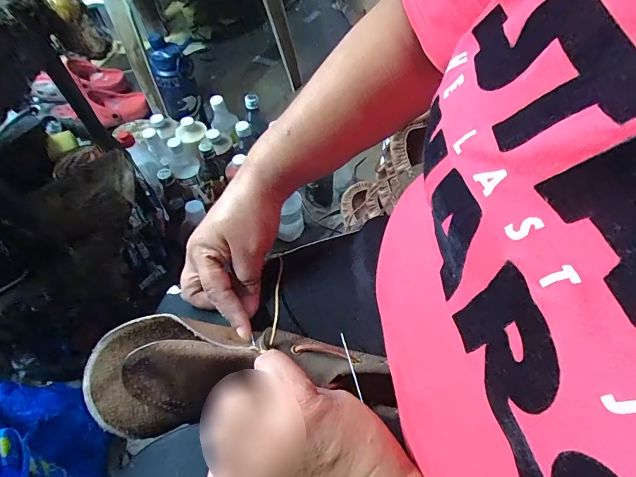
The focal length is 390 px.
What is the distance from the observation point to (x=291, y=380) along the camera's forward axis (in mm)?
222

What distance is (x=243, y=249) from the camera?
0.31 m

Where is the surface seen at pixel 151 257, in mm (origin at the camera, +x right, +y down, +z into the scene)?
(-333, 38, 779)

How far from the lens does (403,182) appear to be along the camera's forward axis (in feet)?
1.81

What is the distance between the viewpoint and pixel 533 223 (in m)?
0.15

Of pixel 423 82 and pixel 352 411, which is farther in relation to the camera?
pixel 423 82

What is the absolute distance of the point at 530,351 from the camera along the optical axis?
0.458 feet

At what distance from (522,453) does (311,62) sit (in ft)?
4.65

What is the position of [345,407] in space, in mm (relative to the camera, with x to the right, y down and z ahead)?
(16, 97, 225)

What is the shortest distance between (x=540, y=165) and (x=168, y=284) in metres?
0.78

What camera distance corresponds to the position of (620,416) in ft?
0.36

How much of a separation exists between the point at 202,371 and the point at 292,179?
16.5cm

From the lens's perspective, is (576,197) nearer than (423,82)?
Yes

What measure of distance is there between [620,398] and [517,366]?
0.117 feet

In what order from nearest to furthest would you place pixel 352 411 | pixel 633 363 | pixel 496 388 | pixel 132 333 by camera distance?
pixel 633 363, pixel 496 388, pixel 352 411, pixel 132 333

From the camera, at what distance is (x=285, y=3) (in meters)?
1.43

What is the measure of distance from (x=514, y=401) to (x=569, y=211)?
0.07 meters

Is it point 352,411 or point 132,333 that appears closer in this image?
point 352,411

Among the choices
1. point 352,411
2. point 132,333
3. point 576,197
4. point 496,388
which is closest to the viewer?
point 576,197

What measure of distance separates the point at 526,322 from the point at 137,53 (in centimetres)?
107.3

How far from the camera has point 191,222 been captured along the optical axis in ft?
2.07

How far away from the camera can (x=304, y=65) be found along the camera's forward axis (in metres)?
1.27

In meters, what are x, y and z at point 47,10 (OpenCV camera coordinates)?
(-0.310, -0.261, 0.446)
